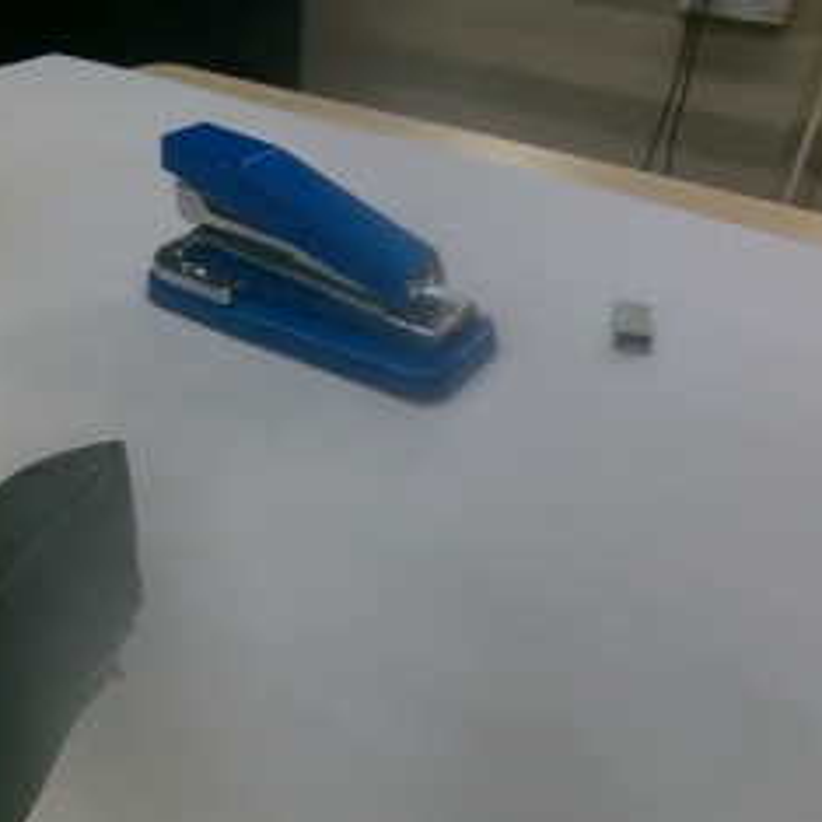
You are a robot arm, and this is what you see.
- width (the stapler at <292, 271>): 5.9 cm
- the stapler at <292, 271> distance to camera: 26.9 cm
